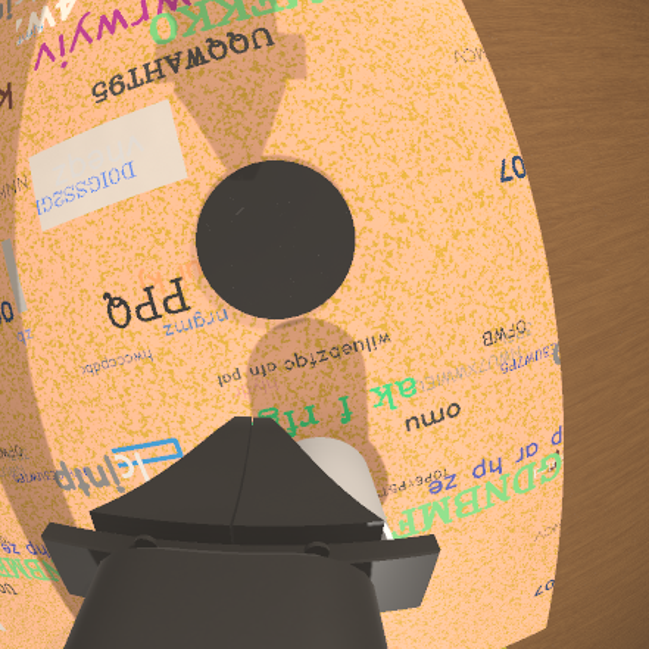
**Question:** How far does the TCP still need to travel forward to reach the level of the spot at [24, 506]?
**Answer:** 89 mm.

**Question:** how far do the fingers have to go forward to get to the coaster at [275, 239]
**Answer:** 108 mm.

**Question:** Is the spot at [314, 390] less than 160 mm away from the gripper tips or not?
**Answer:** Yep.

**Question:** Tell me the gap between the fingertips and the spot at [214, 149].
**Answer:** 166 mm.

